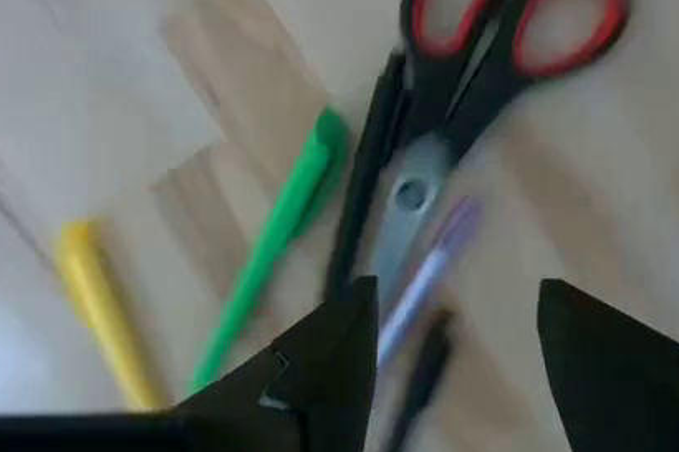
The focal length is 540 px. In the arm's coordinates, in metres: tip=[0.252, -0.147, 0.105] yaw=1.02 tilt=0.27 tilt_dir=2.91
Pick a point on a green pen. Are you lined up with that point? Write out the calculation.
Green pen: at (275, 242)
Going straight down, the gripper lands at: (459, 231)
Error right in the picture ≈ -0.074 m
Error up in the picture ≈ -0.004 m
Picture right, in the arm's axes = (cos(yaw), sin(yaw)) = (cos(1.02), sin(1.02)) = (0.523, 0.852)
Picture up, in the arm's axes = (-sin(yaw), cos(yaw)) = (-0.852, 0.523)
Move = error right * picture right + error up * picture up = -0.074 * (0.523, 0.852) + (-0.004) * (-0.852, 0.523) = (-0.035, -0.065) m
Goal = tip + move = (0.252, -0.147) + (-0.035, -0.065) = (0.217, -0.212) m
Length of the move = sqrt((-0.035)^2 + (-0.065)^2) = 0.074 m
Lined up (within 0.02 m)? 0.074 >= 0.02, so no
